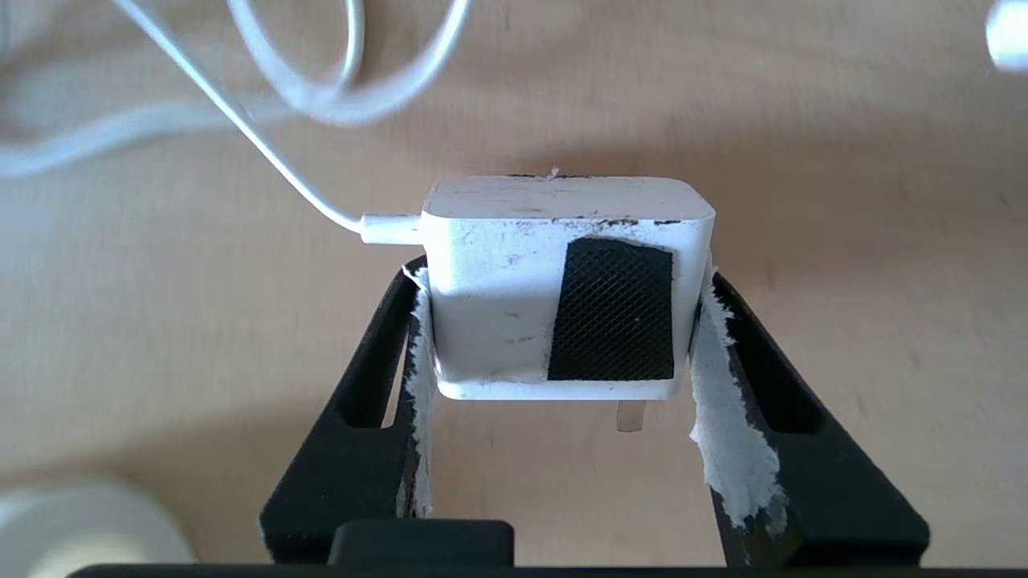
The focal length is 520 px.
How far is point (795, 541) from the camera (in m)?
0.068
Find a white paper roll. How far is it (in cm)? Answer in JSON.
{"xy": [76, 523], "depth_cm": 17.8}
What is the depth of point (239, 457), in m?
0.188
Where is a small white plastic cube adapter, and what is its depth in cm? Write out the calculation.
Position in the image: (501, 223)
Edges: (430, 287), (700, 287)
Size in pixels = 700 − 430 = 270 px
Physical size ≈ 5.6 cm
Depth = focal length × physical size ÷ size in pixels = 520 × 5.6 ÷ 270 = 10.8 cm
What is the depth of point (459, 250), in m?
0.105
